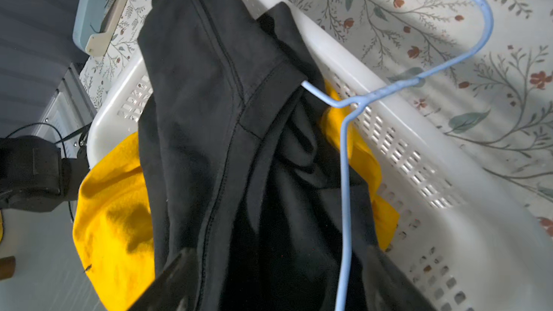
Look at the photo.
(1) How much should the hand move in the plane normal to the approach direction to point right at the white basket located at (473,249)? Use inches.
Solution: Shift 4.5 in to the right and 1.8 in down.
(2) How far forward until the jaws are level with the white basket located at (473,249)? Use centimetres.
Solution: Roughly 4.1 cm ahead of the tips.
